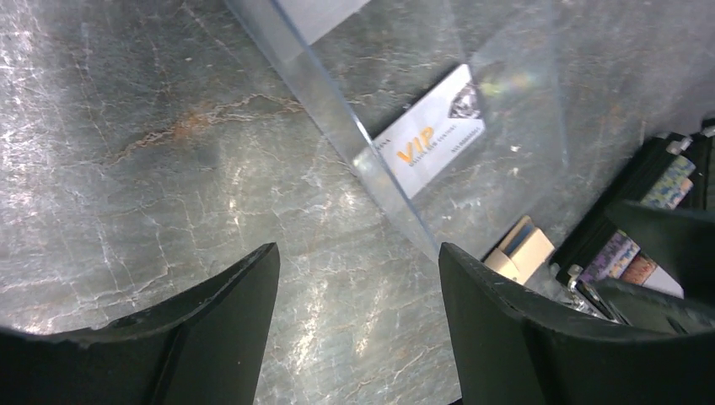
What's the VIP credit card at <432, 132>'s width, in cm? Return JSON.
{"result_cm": 7.5}

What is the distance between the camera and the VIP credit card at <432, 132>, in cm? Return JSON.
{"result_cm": 22.6}

